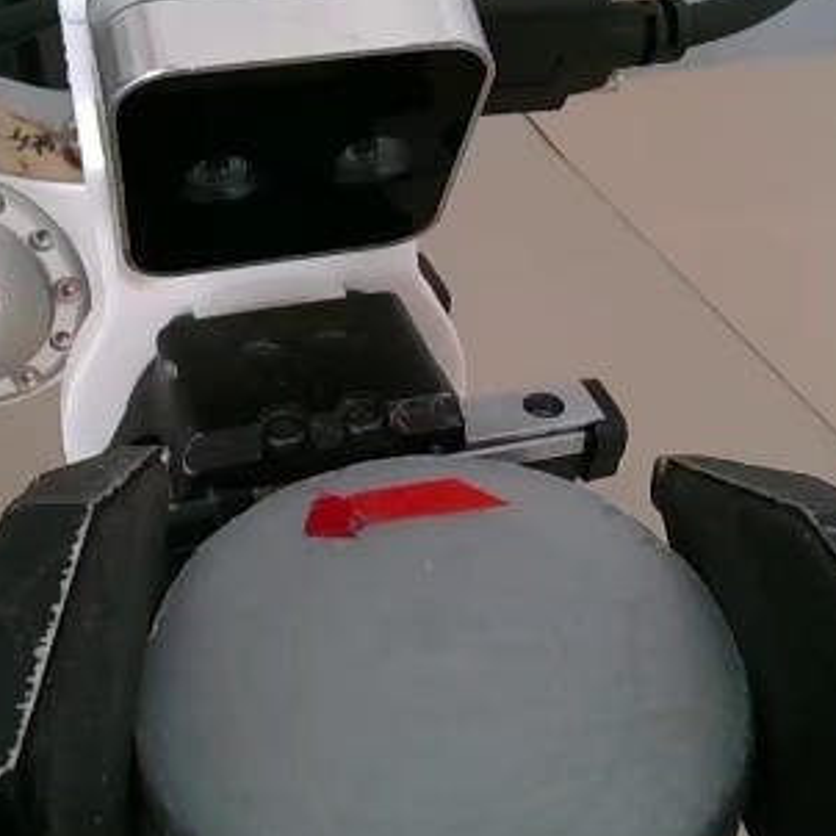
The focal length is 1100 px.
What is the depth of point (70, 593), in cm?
7.0
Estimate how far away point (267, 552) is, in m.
0.09
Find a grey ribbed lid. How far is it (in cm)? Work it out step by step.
Location: (452, 740)
Endpoints: (139, 744), (745, 715)
Span in pixels = √((745 − 139)² + (744 − 715)²) = 607 px
Physical span ≈ 4.3 cm
Distance = focal length × physical span / span in pixels = 1100 × 4.3 / 607 = 7.8 cm
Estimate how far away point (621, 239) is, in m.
0.55
